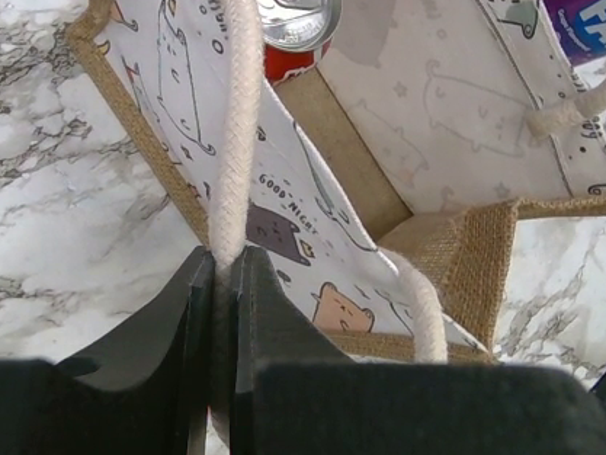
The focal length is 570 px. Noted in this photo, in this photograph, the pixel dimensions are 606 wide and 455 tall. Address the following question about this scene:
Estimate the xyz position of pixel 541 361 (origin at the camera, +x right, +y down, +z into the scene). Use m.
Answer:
(0.179, 0.100, 0.453)

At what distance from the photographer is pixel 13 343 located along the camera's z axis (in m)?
0.273

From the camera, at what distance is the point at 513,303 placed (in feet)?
1.455

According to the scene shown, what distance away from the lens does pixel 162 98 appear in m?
0.260

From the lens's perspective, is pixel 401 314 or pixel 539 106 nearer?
pixel 401 314

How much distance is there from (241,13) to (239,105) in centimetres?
2.7

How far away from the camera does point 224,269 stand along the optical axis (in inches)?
4.95

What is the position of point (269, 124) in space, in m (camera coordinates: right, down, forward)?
(-0.012, -0.035, 0.191)

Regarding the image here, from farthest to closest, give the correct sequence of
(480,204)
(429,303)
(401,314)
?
(480,204) > (401,314) > (429,303)

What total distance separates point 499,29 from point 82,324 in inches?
9.78

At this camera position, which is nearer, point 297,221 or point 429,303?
point 429,303

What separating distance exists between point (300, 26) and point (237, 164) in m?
0.115

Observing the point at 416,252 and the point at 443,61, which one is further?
the point at 443,61

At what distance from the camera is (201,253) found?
136mm

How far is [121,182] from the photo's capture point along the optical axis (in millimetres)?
304

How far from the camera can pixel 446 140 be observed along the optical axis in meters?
0.322

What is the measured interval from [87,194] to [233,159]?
182 mm

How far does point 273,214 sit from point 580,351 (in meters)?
0.351

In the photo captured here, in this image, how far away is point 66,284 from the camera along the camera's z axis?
11.28 inches

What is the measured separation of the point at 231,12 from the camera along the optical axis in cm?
15.2

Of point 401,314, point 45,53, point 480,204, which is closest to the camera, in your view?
point 401,314

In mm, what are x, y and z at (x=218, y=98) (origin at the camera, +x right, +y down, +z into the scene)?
(-32, -49, 212)

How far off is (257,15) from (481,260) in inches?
5.28
